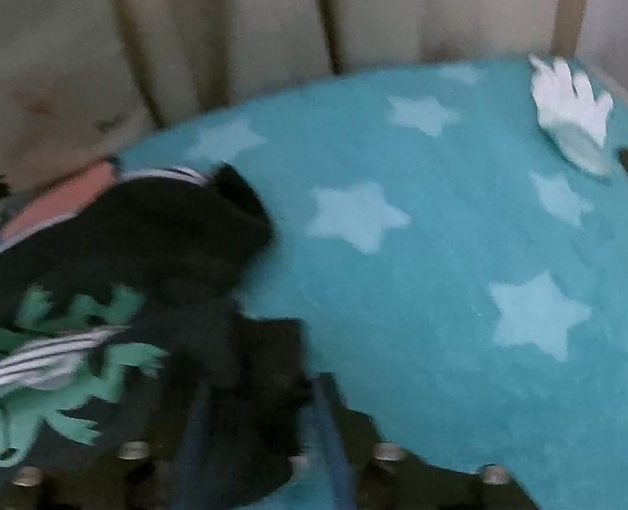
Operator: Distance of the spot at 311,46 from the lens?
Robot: 305 mm
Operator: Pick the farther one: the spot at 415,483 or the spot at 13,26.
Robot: the spot at 13,26
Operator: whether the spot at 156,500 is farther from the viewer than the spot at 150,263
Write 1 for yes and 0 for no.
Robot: 0
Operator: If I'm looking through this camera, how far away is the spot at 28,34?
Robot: 148 mm
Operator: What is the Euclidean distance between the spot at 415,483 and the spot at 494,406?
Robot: 113 mm
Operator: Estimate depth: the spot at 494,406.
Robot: 152 mm
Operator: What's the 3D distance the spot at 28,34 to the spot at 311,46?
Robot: 243 mm
